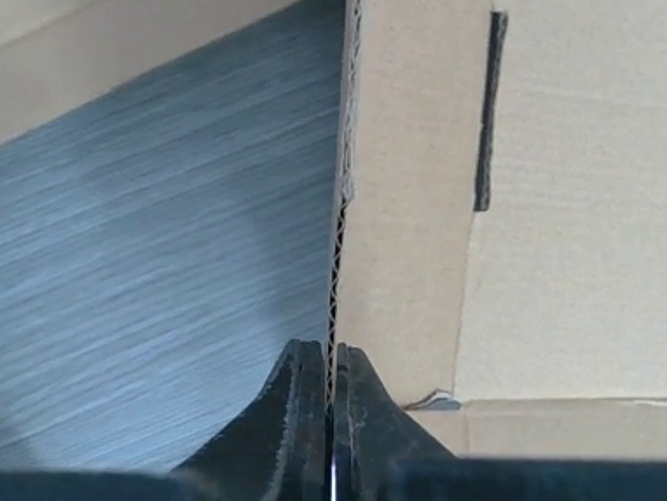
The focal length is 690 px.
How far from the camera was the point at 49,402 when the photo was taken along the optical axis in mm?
251

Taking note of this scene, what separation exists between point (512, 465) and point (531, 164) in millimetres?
198

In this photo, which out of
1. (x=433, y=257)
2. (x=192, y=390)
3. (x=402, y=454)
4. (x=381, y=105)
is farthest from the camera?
(x=192, y=390)

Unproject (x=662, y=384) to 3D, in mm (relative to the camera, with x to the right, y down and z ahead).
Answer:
(120, 49, 246)

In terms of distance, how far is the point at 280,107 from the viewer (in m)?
0.234

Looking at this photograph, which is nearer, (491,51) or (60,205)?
(491,51)

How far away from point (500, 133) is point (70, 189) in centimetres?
14.3

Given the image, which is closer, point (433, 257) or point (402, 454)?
point (402, 454)

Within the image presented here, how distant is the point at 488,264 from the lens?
22.3 cm

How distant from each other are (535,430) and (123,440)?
0.152 meters

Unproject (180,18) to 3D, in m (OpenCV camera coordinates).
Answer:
(-0.049, -0.074, 0.223)

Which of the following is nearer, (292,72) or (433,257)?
(433,257)

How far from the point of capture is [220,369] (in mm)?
256

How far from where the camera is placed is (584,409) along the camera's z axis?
0.784ft

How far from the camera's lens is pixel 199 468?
3.09 inches

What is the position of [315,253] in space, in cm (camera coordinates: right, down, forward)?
(-0.7, 0.1, 24.9)

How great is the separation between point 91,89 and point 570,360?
18.5cm

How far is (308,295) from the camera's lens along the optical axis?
9.96 inches

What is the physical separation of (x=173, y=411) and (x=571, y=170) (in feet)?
0.549

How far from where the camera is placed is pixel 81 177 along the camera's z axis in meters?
0.232

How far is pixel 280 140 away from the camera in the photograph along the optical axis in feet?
0.778

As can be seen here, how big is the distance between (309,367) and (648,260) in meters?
0.163

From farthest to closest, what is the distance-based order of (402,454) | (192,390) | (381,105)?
1. (192,390)
2. (381,105)
3. (402,454)
